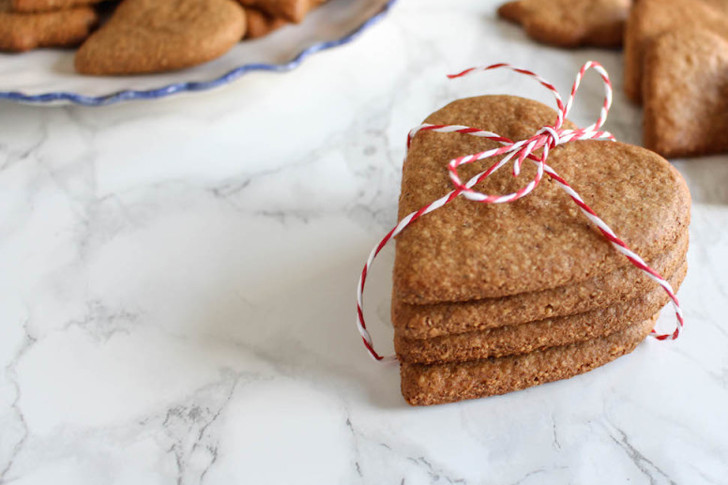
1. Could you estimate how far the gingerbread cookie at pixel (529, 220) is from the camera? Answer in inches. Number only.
9.3
